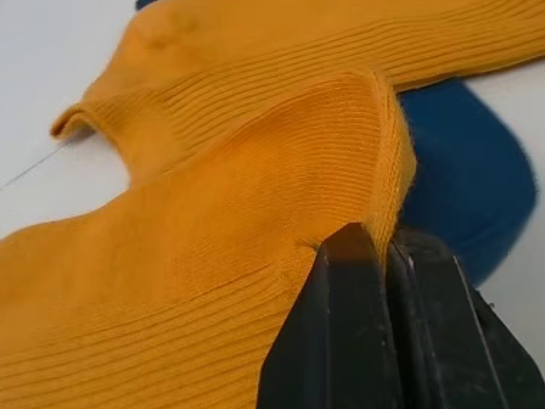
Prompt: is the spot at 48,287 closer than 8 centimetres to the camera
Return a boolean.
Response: false

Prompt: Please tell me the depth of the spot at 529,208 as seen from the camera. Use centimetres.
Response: Roughly 12.2 centimetres from the viewpoint.

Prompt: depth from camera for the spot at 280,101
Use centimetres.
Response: Maybe 13.9 centimetres.

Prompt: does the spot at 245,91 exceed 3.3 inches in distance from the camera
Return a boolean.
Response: true

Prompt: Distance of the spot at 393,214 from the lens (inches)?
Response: 3.7 inches from the camera.

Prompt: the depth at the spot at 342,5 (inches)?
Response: 7.9 inches, roughly.

